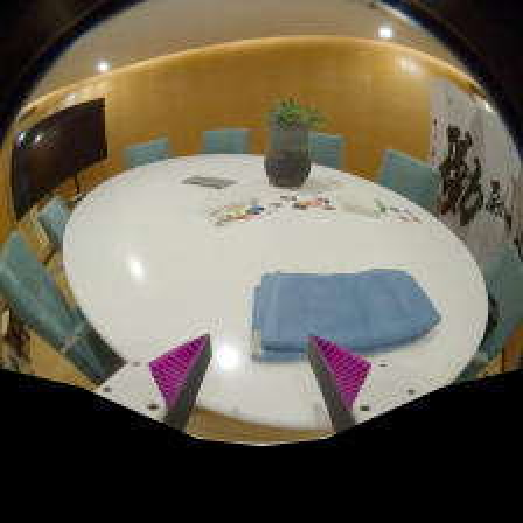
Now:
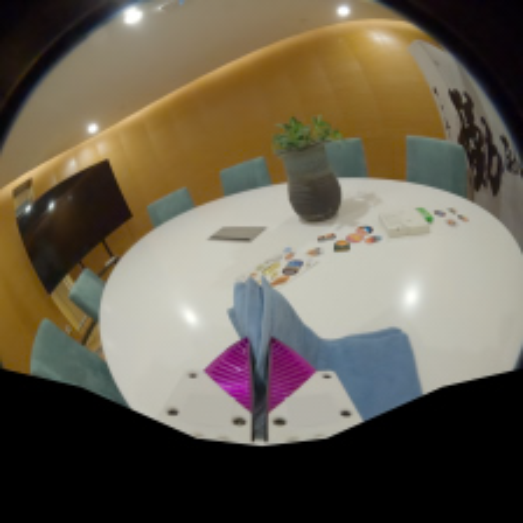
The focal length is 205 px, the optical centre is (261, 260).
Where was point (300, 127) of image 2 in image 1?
[293, 108]
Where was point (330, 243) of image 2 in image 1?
[290, 202]
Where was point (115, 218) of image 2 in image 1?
[92, 156]
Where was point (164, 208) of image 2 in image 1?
[142, 153]
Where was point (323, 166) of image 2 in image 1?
[302, 142]
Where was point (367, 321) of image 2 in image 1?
[312, 255]
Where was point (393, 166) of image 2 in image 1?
[367, 173]
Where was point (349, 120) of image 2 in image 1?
[339, 120]
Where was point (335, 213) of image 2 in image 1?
[300, 184]
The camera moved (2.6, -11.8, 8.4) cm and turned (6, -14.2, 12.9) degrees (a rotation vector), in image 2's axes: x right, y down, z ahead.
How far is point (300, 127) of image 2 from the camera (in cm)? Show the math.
Match in image 1: (293, 108)
Lens distortion: too large to triangulate
Estimated depth ≈ 56.5 cm
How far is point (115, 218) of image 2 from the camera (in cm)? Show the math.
Match in image 1: (92, 156)
Lens distortion: too large to triangulate
Estimated depth ≈ 241.0 cm
